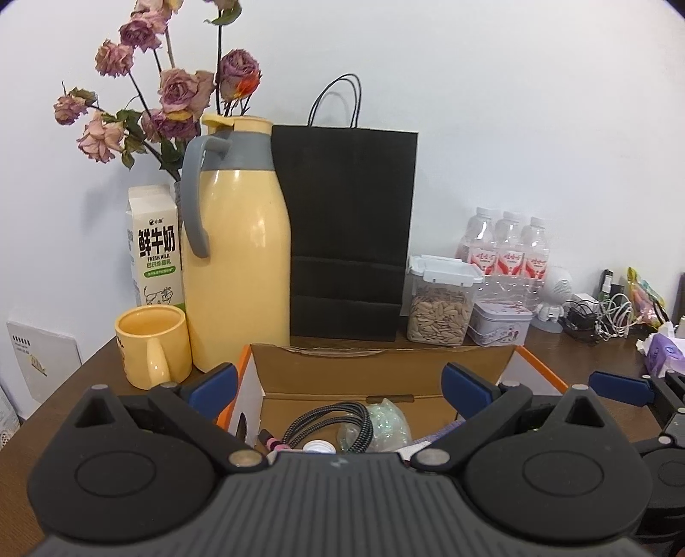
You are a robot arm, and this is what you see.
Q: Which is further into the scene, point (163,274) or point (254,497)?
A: point (163,274)
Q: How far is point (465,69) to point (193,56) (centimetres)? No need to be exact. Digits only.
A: 53
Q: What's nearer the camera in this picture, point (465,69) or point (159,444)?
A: point (159,444)
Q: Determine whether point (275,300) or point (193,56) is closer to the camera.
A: point (275,300)
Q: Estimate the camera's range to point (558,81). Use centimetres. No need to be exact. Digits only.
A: 47
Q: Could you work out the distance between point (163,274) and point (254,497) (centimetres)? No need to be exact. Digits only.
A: 46
